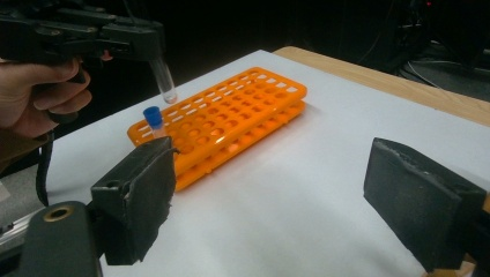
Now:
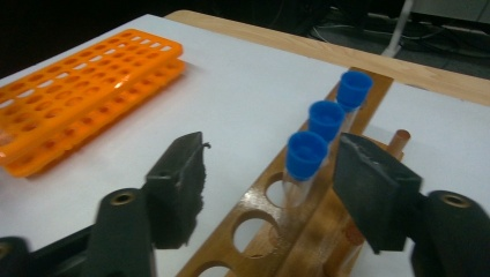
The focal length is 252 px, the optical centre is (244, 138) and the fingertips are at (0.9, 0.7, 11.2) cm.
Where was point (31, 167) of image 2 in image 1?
[181, 184]
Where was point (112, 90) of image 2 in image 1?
[248, 126]
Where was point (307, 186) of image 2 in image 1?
out of view
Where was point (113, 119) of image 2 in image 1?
[242, 150]
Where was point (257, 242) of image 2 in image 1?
out of view
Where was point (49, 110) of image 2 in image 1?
[198, 137]
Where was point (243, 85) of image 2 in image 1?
[363, 132]
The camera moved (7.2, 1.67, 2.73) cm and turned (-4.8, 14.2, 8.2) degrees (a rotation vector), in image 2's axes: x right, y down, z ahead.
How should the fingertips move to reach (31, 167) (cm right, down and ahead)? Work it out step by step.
In image 1: (181, 184)
Lens distortion: small
With the camera's turn undone = (181, 184) rotated by (4.8, -14.2, -8.2) degrees = (117, 180)
Shift in x = 117 - 31 = 86 px
Pixels from centre = 117 - 244 = -127 px
Depth = (focal length * move right - pixels from centre * move ahead) / shift = (252 * 7.2 - (-127) * 2.73) / 86 = (1814.4 - (-346.71)) / 86 = 2161.11 / 86 = 25.1 cm
Right of the camera: about -21.4 cm
Down from the camera: about 3.0 cm
Offset = (right, down, depth) - fingertips = (-21.4, 3.0, 25.1) - (0.9, 0.7, 11.2) = (-22.3, 2.3, 13.9) cm
Between the fingers? no
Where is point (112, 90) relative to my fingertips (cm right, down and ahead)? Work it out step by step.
In image 1: (248, 126)
Lens distortion: small
With the camera's turn undone = (248, 126) rotated by (4.8, -14.2, -8.2) degrees = (181, 108)
Shift in x = 181 - 112 = 69 px
Pixels from centre = 181 - 244 = -63 px
Depth = (focal length * move right - pixels from centre * move ahead) / shift = (252 * 7.2 - (-63) * 2.73) / 69 = (1814.4 - (-171.99)) / 69 = 1986.39 / 69 = 28.8 cm
Right of the camera = (x - centre x) * depth / focal length = (112 - 244) * 28.8 / 252 = -15.1 cm
Down from the camera = (y - centre y) * depth / focal length = (90 - 138) * 28.8 / 252 = -5.5 cm
Offset = (right, down, depth) - fingertips = (-15.1, -5.5, 28.8) - (0.9, 0.7, 11.2) = (-16.0, -6.2, 17.6) cm
Between the fingers? no
